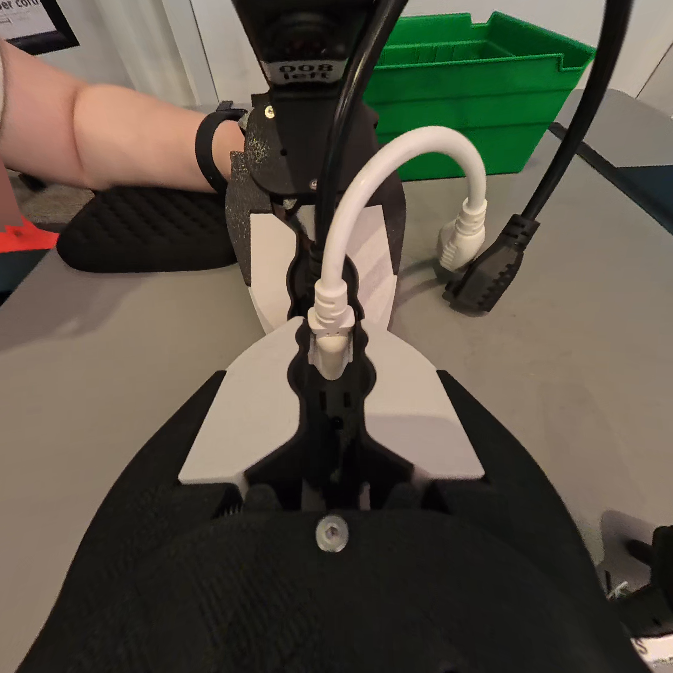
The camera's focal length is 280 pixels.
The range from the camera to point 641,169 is 32 centimeters.
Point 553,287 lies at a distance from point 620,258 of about 8 centimeters.
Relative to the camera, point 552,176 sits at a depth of 16 centimeters.
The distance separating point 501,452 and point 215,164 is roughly 28 centimeters.
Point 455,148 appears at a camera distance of 12 centimeters.
